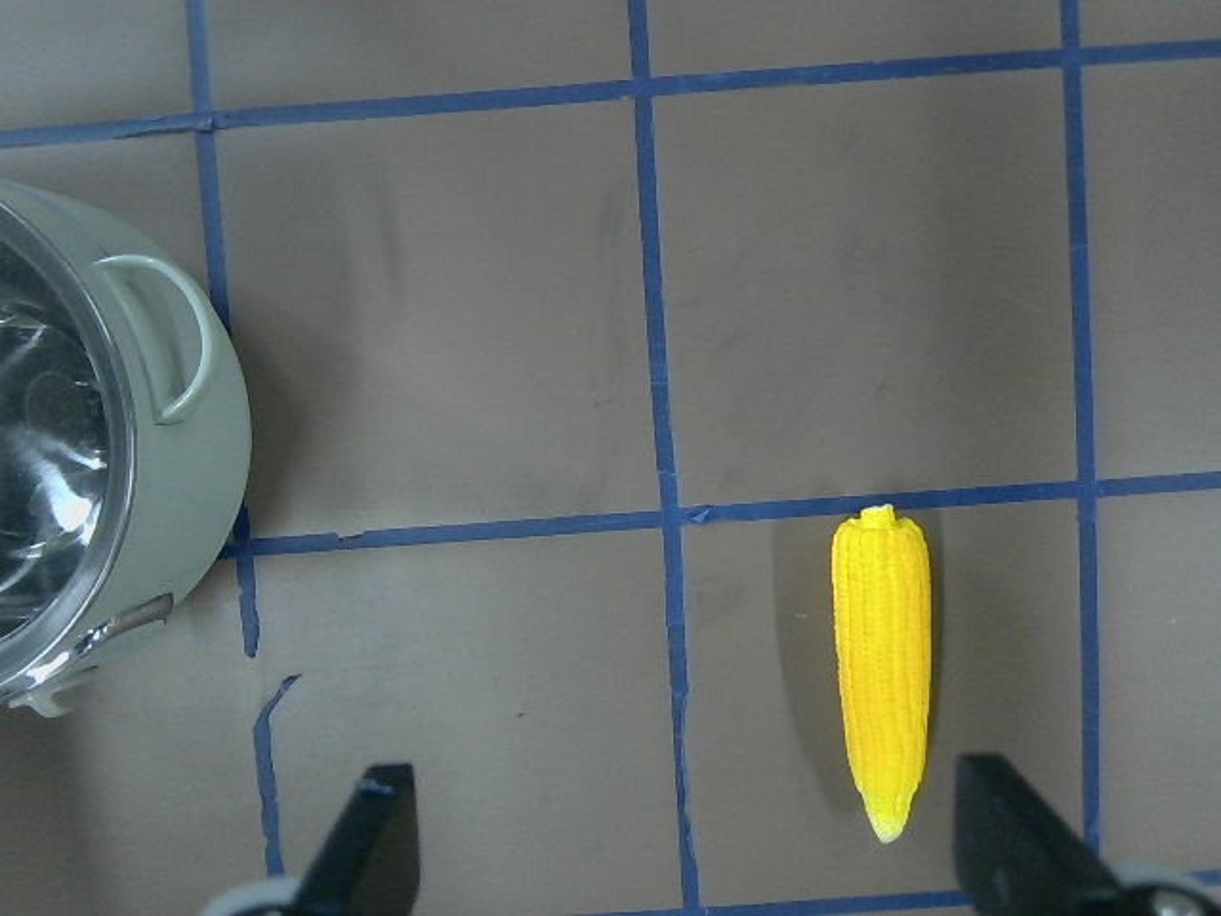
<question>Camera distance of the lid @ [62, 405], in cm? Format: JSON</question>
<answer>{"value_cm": 45.9}</answer>
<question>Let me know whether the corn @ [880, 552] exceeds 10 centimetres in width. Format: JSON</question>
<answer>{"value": false}</answer>
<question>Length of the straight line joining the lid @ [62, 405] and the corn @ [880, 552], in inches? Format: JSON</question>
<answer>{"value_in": 17.0}</answer>
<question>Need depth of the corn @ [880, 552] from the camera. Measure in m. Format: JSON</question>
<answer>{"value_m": 0.461}</answer>
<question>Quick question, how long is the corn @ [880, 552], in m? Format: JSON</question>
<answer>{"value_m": 0.187}</answer>
